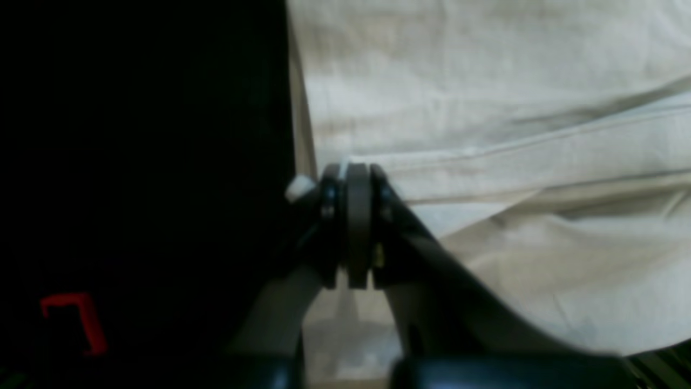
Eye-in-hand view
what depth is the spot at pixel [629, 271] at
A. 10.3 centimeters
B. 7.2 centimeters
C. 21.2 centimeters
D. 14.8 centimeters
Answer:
D
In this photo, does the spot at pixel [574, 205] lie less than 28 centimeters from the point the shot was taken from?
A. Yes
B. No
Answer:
A
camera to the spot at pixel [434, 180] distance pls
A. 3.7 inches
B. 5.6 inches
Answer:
B
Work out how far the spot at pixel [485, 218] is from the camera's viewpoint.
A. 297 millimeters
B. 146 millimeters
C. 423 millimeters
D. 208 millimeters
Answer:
B
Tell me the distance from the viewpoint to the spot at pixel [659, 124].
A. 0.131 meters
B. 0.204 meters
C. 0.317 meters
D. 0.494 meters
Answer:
A
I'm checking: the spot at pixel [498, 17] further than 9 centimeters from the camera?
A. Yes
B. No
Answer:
A
